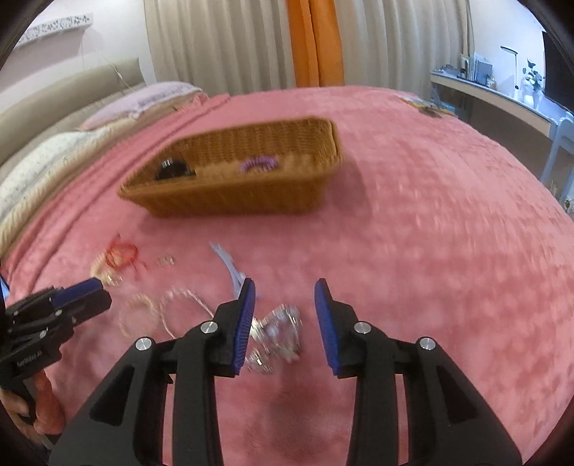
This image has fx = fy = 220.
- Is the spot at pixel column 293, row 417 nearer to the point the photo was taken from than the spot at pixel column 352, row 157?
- yep
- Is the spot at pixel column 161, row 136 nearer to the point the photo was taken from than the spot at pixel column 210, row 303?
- nope
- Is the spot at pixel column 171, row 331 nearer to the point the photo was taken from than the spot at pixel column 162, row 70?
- yep
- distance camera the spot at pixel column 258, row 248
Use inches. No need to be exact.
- 8 inches
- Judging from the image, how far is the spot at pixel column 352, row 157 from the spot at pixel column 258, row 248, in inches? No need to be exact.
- 9 inches
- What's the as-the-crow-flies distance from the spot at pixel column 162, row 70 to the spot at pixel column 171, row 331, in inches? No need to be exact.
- 98 inches
